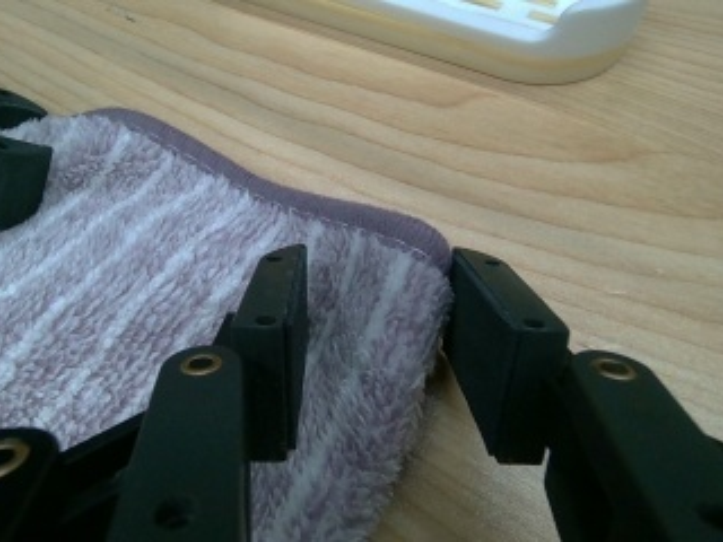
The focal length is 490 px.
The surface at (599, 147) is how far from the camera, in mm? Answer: 147
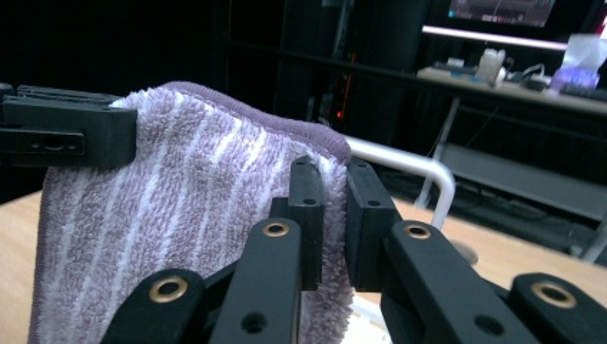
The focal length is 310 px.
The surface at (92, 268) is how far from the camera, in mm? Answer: 126
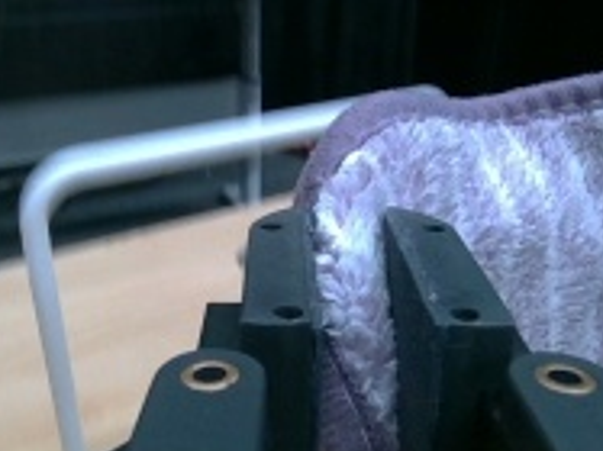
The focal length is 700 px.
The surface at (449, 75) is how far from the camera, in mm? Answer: 1604
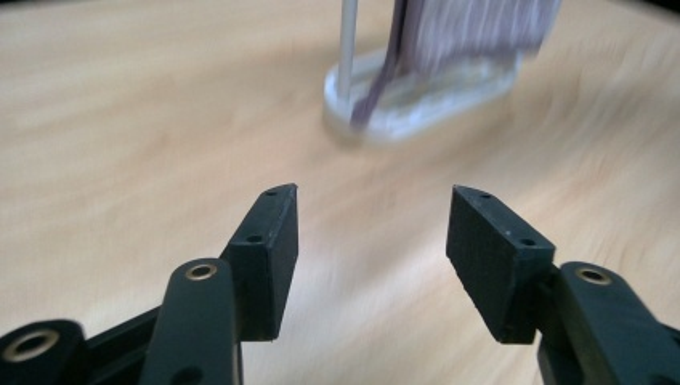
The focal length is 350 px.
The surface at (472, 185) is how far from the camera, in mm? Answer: 204
